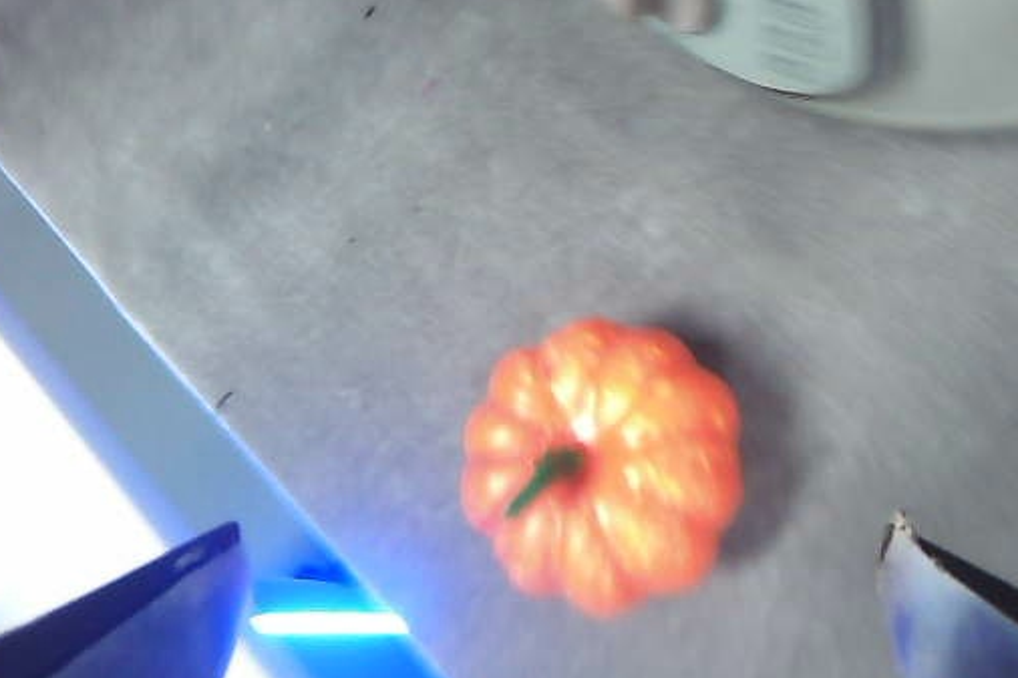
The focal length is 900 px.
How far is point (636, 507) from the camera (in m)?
0.25
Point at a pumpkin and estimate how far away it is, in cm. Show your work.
Location: (602, 463)
Edges: (602, 318), (602, 616)
Span in pixels = 616 - 318 = 298 px
Physical span ≈ 8.5 cm
Distance = focal length × physical span / span in pixels = 900 × 8.5 / 298 = 25.7 cm
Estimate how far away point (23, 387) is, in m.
0.36
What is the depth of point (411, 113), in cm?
34.0
